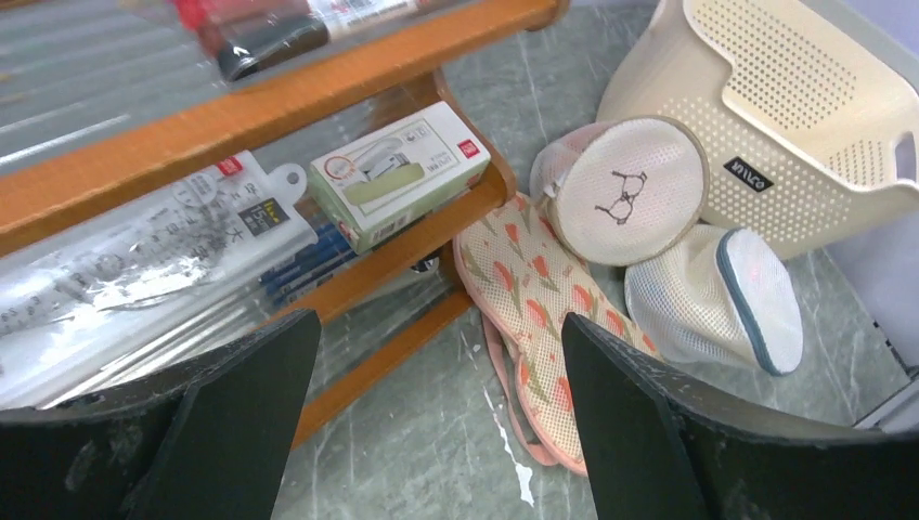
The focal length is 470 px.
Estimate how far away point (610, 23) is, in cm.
75.3
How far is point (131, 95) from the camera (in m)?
0.149
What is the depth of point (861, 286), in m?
0.718
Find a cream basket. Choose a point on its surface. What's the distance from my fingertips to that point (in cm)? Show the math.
Where the fingertips would meet: pixel (438, 317), depth ≈ 14.9 cm
Cream basket: pixel (795, 107), depth ≈ 70.4 cm
Ahead = object depth - fingertip depth = 70.4 - 14.9 = 55.5 cm
Right of the fingertips ≈ 52.0 cm
Down from the fingertips ≈ -25.3 cm
Straight-line distance = √(ahead² + right² + down²) = √(55.5² + 52.0² + (-25.3)²) = 80.2 cm
